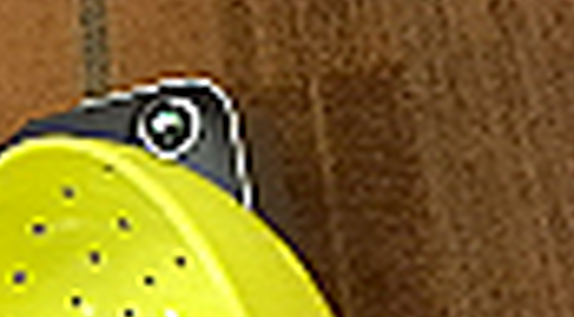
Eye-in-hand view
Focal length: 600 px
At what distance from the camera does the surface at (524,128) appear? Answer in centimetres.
74.5

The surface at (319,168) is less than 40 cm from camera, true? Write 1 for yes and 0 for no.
0

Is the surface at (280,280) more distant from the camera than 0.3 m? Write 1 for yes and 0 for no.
0

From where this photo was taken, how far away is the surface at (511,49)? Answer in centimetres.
77.3

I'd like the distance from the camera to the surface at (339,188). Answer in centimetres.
75.5

